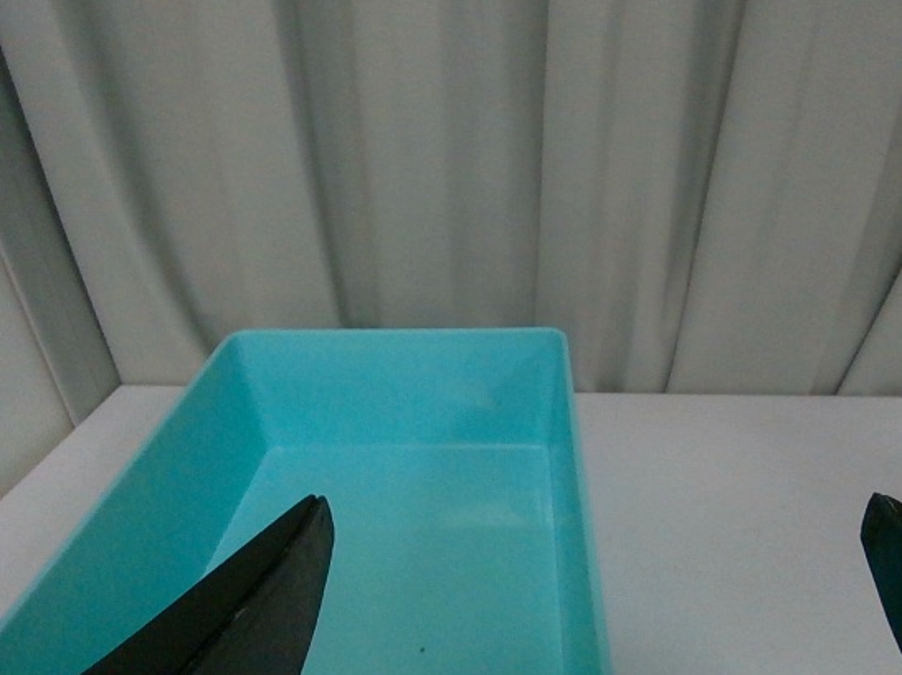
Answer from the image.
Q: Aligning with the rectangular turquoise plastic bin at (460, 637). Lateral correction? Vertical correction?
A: 48 mm to the left, 255 mm down
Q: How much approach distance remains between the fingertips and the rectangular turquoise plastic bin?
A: roughly 170 mm
